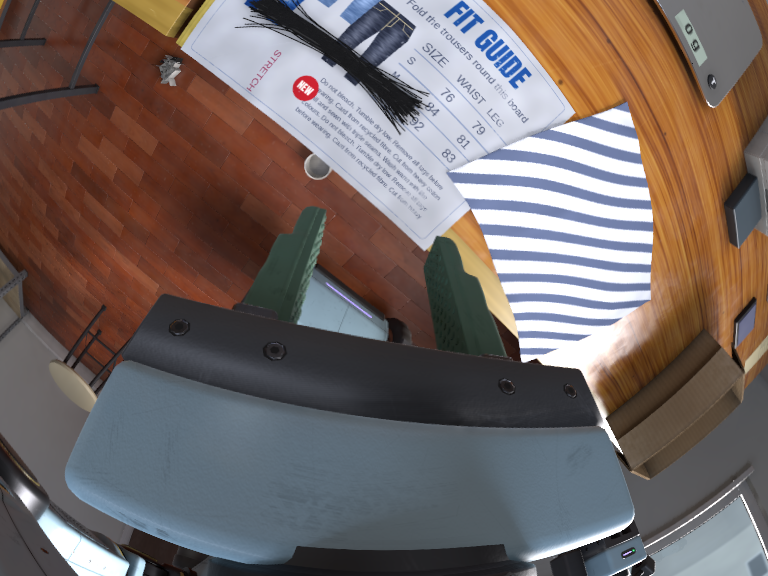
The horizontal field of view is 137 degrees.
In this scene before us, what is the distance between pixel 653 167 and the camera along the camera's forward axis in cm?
24.0

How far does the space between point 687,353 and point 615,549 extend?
0.394 m

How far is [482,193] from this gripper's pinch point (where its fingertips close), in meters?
0.155

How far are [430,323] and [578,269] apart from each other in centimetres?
98.6

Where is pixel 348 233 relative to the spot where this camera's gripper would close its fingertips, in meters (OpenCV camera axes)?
(-0.118, -0.162, 0.928)

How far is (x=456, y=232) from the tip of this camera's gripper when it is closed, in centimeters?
15.4

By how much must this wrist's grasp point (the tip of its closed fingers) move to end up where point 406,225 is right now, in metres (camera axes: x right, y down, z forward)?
(0.023, -0.032, 0.129)

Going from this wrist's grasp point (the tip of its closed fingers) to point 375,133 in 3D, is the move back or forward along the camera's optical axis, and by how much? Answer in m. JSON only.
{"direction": "forward", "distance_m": 0.088}

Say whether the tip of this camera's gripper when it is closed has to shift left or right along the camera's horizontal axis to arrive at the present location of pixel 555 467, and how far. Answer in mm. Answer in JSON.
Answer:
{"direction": "right", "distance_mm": 37}

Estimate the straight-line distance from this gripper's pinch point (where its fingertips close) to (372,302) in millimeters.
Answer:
1076

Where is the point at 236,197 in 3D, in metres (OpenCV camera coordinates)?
(-0.510, -0.313, 1.002)

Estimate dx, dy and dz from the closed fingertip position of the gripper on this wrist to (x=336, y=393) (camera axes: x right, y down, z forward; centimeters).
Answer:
(-0.5, 4.2, -9.6)

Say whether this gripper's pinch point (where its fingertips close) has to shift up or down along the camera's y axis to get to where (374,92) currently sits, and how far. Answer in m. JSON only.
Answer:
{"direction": "up", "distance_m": 0.131}

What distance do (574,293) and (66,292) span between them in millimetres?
2221

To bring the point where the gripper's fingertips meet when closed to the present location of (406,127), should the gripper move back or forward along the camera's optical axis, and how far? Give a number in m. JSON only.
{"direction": "forward", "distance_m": 0.085}

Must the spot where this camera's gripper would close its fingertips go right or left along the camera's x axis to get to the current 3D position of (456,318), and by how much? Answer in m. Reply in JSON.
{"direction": "right", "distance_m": 0.028}

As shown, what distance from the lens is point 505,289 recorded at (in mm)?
315

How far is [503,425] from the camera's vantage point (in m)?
0.058

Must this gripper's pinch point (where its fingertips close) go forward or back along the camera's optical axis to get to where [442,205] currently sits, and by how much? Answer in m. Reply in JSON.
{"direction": "forward", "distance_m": 0.120}

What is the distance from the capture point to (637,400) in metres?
0.418
